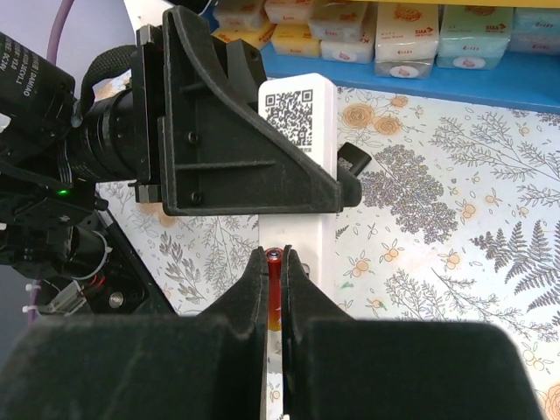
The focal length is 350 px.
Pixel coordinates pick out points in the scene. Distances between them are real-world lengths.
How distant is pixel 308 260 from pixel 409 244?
0.248 metres

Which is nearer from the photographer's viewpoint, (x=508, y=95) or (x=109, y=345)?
(x=109, y=345)

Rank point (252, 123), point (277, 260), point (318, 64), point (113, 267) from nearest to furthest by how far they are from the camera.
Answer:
point (277, 260) < point (252, 123) < point (113, 267) < point (318, 64)

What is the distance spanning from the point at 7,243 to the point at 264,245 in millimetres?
283

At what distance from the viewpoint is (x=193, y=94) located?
168mm

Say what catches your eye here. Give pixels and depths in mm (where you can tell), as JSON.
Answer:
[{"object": "QR label", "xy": [297, 113], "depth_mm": 157}, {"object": "thin red battery", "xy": [276, 283]}]

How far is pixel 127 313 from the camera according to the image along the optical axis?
1.377 feet

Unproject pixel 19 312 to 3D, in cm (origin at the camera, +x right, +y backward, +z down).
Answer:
(-35.5, -46.3, 13.5)

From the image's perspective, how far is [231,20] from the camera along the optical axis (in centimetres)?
48.7

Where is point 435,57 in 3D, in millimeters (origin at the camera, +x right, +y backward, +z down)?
(194, -426, -196)

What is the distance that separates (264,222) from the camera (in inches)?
6.76

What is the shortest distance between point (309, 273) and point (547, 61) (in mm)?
436

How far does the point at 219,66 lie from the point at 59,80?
4.03 inches

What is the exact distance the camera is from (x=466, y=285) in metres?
0.347

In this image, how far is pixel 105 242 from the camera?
45.1 centimetres

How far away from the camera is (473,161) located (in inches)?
15.39

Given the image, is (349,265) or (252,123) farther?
(349,265)

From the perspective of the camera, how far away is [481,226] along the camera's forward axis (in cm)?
36.4
